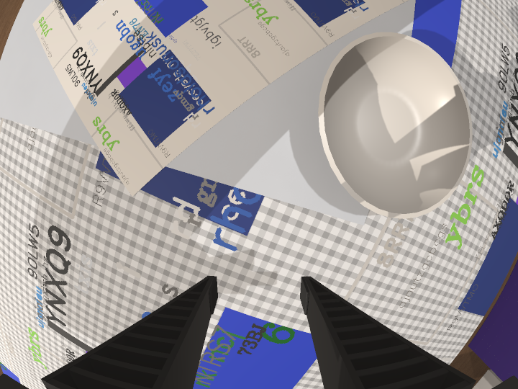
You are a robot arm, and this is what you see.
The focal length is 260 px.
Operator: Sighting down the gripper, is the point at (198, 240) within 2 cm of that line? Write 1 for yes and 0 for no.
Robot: 0
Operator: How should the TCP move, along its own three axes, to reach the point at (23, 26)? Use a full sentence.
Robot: The gripper-frame move from the fingertips to the point at (23, 26) is 23 cm left, 20 cm up and 6 cm forward.
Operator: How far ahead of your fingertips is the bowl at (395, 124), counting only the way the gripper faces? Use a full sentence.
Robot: Along the gripper's pointing direction, the bowl lies ahead of the fingertips by 6 cm.
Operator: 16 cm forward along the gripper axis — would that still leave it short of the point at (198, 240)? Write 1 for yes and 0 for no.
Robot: 0
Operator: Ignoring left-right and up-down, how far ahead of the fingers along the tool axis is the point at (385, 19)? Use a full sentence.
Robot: The forward offset of the point at (385, 19) from the gripper's fingertips along the tool axis is 6 cm.
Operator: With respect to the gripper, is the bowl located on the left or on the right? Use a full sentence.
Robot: In this image, the bowl sits on the gripper's right.
